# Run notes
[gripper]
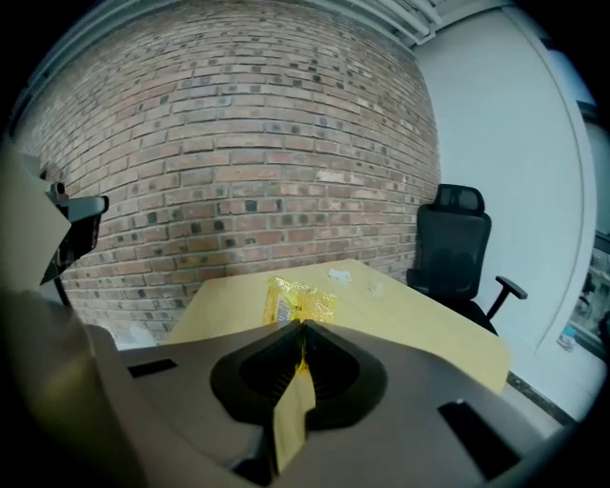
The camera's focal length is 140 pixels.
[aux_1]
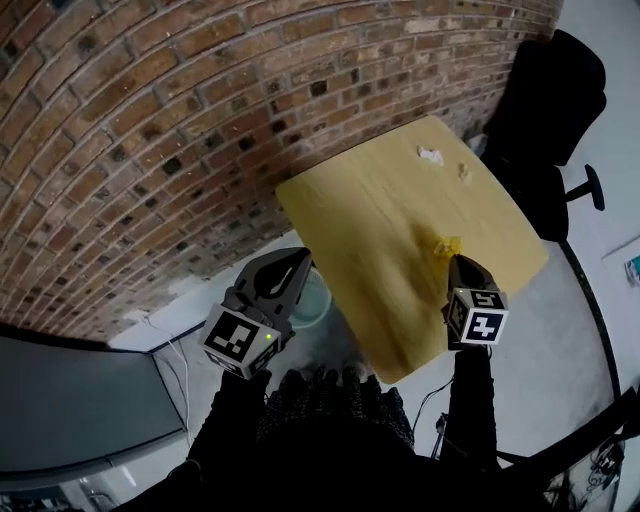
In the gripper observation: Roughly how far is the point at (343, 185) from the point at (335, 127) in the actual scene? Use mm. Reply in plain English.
Estimated: 257 millimeters.
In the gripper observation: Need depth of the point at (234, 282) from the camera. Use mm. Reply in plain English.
Depth: 448 millimeters.
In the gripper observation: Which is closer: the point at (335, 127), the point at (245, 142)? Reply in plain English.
The point at (245, 142) is nearer.
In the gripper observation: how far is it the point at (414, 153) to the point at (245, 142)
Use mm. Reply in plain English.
The distance is about 940 millimeters.
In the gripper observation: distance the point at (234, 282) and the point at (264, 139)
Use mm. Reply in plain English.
511 millimeters or so.
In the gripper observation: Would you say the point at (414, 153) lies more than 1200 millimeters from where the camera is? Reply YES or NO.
NO
